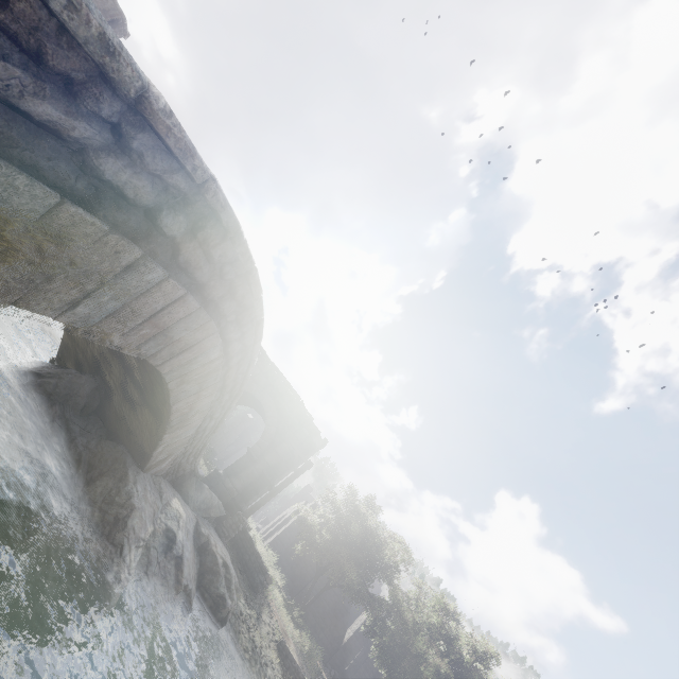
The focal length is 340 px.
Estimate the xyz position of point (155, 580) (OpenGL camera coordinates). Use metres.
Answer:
(-4.12, -5.40, -7.59)

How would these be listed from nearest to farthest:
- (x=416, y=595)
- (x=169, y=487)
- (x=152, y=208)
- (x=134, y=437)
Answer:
(x=152, y=208)
(x=134, y=437)
(x=169, y=487)
(x=416, y=595)

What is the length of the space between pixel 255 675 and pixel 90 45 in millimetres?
15743

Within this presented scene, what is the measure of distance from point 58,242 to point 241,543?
55.4 feet

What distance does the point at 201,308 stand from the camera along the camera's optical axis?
3.95 metres

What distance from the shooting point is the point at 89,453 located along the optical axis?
710cm

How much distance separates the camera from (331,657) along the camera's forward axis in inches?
1093

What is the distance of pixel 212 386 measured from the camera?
244 inches

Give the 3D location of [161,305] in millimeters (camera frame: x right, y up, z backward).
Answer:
(-1810, 351, -3457)

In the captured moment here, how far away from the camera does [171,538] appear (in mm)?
8188

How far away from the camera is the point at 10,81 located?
1572 millimetres

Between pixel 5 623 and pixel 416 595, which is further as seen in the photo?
pixel 416 595

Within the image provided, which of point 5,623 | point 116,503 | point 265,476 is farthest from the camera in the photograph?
point 265,476

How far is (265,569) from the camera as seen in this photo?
15.2 m

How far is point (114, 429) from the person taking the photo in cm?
786

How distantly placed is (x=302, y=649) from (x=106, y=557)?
49.9 feet

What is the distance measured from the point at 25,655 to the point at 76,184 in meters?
7.31

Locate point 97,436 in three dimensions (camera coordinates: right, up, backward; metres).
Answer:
(-5.42, -2.17, -7.59)

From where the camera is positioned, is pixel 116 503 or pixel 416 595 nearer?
pixel 116 503

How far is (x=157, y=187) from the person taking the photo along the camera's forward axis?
96.7 inches

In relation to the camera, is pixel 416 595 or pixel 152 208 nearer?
pixel 152 208

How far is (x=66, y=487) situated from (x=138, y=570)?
232cm

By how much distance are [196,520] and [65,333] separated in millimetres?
6395
